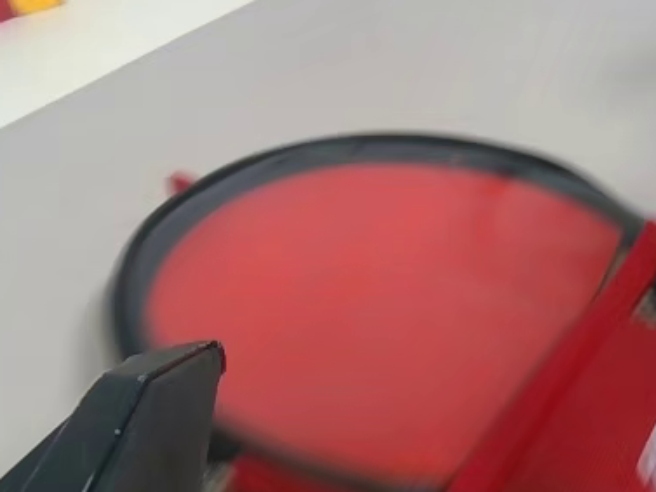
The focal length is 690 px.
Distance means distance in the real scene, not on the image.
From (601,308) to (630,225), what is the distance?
0.058 meters

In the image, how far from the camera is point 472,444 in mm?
177

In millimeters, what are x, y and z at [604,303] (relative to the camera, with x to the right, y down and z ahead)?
(87, 18, 208)

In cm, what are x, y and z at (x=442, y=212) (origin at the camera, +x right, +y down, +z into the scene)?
(4.6, -1.3, 27.5)

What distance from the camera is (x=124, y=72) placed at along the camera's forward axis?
46.9cm

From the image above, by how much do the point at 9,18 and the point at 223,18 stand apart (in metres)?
0.199

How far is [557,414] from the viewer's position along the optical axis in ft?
0.575

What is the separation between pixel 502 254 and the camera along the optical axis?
248 millimetres

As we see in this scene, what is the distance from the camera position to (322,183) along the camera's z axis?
298mm

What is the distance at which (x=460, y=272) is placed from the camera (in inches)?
9.62

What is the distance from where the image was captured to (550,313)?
21.9 centimetres

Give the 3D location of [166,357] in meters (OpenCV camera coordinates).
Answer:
(-0.021, 0.015, 0.090)

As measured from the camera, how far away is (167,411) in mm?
81

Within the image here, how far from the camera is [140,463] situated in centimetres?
7.1
